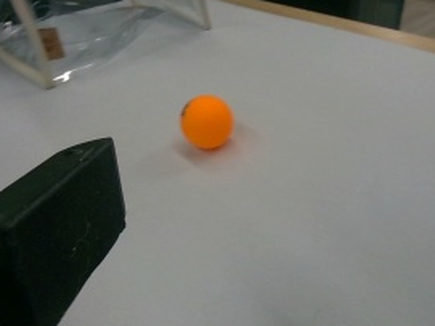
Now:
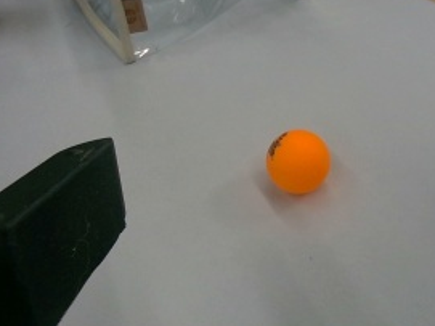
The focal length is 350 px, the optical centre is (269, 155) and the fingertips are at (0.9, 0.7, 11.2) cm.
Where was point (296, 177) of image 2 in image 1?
[206, 132]
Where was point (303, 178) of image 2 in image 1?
[212, 133]
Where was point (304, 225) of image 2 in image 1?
[218, 169]
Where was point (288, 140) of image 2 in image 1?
[196, 102]
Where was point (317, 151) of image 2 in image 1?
[220, 107]
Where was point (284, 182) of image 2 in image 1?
[196, 137]
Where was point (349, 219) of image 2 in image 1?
[256, 160]
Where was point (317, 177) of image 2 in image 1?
[224, 131]
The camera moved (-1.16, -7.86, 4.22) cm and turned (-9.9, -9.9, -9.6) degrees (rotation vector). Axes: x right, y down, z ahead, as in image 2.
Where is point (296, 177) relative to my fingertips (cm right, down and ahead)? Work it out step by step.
Same point in image 1: (206, 132)
Lens distortion: small
Without the rotation = (206, 132) rotated by (9.9, 9.9, 9.6) degrees = (276, 66)
Shift in y = 66 - 177 = -111 px
Pixels from centre = 66 - 155 = -89 px
Depth = (focal length * move down - pixels from centre * move ahead) / shift = (350 * (-7.86) - (-89) * 4.22) / (-111) = (-2751 - (-375.58)) / (-111) = -2375.42 / (-111) = 21.4 cm
Right of the camera = (x - centre x) * depth / focal length = (296 - 269) * 21.4 / 350 = 1.7 cm
Down from the camera = (y - centre y) * depth / focal length = (177 - 155) * 21.4 / 350 = 1.3 cm
Offset = (right, down, depth) - fingertips = (1.7, 1.3, 21.4) - (0.9, 0.7, 11.2) = (0.8, 0.6, 10.2) cm
Between the fingers? no
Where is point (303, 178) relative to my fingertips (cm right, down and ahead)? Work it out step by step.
Same point in image 1: (212, 133)
Lens distortion: small
Without the rotation = (212, 133) rotated by (9.9, 9.9, 9.6) degrees = (282, 67)
Shift in y = 67 - 178 = -111 px
Pixels from centre = 67 - 155 = -88 px
Depth = (focal length * move down - pixels from centre * move ahead) / shift = (350 * (-7.86) - (-88) * 4.22) / (-111) = (-2751 - (-371.36)) / (-111) = -2379.64 / (-111) = 21.4 cm
Right of the camera = (x - centre x) * depth / focal length = (303 - 269) * 21.4 / 350 = 2.1 cm
Down from the camera = (y - centre y) * depth / focal length = (178 - 155) * 21.4 / 350 = 1.4 cm
Offset = (right, down, depth) - fingertips = (2.1, 1.4, 21.4) - (0.9, 0.7, 11.2) = (1.2, 0.7, 10.2) cm
Between the fingers? no
